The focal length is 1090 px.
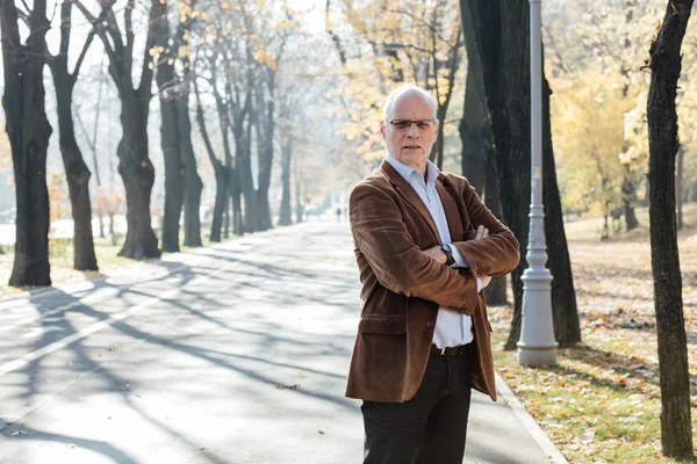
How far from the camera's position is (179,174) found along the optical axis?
38.5 metres

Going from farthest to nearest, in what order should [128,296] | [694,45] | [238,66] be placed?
1. [238,66]
2. [694,45]
3. [128,296]

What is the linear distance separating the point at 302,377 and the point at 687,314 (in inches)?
304

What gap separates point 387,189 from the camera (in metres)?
3.89

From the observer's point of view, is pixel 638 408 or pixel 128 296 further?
pixel 128 296

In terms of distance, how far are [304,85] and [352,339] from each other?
215 ft

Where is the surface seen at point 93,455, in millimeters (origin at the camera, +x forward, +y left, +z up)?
(6973, 1625, -1425)

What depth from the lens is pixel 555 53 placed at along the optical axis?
47.4 metres

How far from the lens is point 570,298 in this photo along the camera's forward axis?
12.3 m

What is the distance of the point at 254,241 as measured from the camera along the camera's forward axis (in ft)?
166

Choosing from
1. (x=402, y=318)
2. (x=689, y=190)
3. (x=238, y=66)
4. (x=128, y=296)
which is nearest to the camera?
(x=402, y=318)

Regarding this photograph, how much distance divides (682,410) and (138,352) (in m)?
6.87

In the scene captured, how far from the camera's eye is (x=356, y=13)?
89.3ft

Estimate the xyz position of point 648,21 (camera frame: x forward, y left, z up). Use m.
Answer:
(28.84, -7.92, 5.56)

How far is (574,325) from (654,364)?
153 centimetres

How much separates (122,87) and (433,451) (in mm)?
29001

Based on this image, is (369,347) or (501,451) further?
(501,451)

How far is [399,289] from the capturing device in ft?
12.4

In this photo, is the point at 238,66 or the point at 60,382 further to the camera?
the point at 238,66

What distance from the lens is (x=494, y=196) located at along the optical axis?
1722 centimetres

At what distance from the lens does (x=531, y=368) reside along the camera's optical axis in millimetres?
11070

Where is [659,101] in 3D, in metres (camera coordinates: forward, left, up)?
(6.89, -1.96, 0.82)

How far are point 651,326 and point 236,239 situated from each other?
136ft
